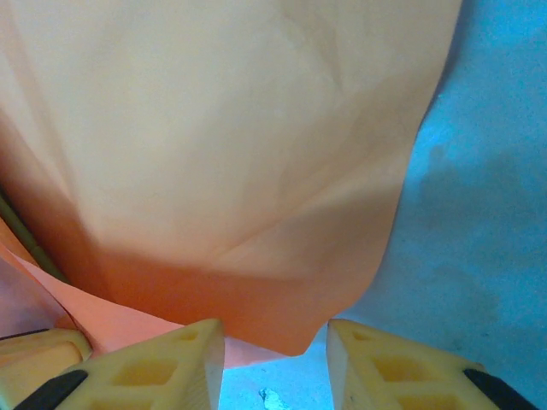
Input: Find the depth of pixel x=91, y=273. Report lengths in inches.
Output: 6.9 inches
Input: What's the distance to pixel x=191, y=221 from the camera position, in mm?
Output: 121 millimetres
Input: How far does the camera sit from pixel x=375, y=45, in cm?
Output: 7.2 centimetres
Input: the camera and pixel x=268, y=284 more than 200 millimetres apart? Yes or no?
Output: no
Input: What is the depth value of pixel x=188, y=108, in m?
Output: 0.104 metres
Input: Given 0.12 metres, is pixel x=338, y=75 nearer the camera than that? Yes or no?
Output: yes
